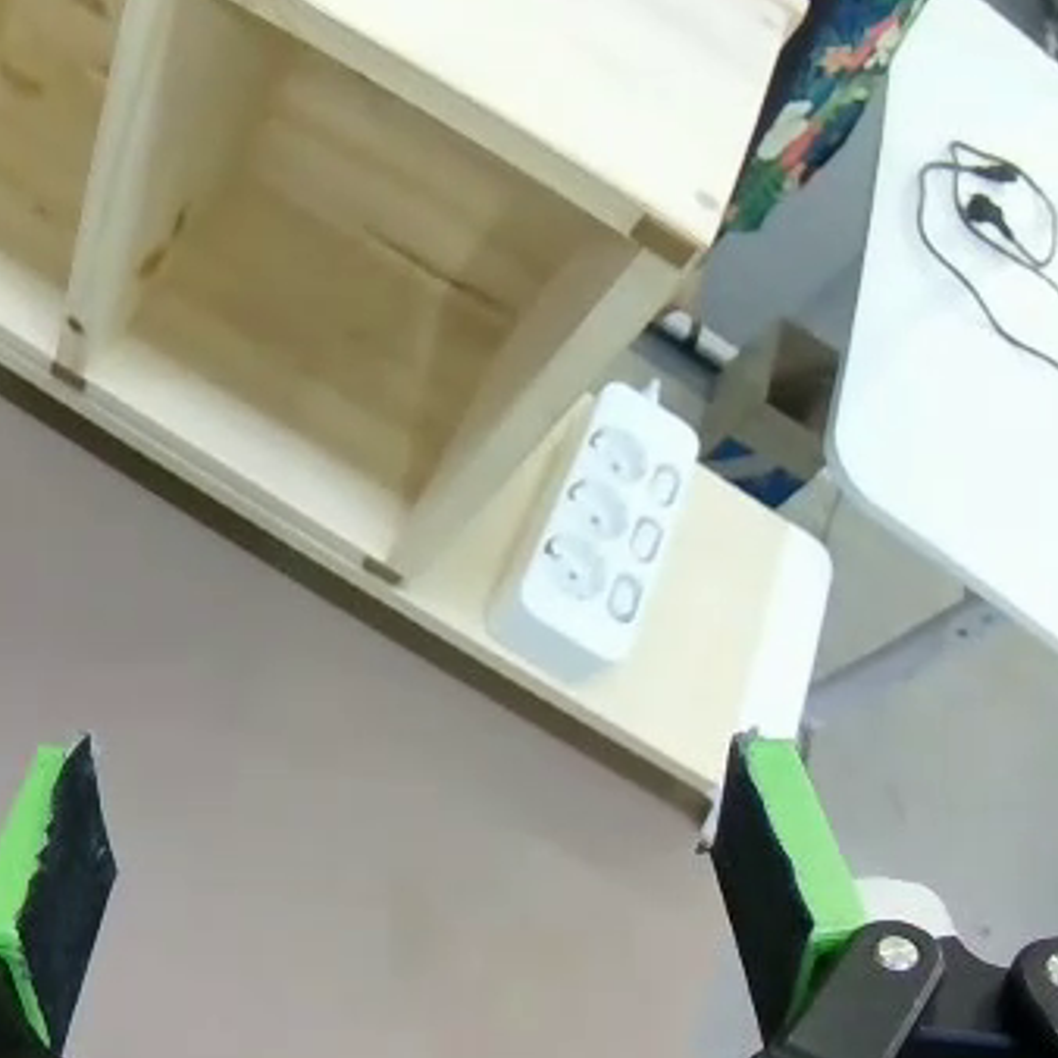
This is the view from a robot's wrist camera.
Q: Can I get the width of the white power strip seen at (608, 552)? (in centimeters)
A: The width across the white power strip seen at (608, 552) works out to 6.8 cm.
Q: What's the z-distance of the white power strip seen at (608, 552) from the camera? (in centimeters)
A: The camera is separated from the white power strip seen at (608, 552) by 59.7 cm.
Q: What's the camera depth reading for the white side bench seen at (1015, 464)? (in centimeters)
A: Along the camera's viewing axis, the white side bench seen at (1015, 464) is 96.8 cm out.
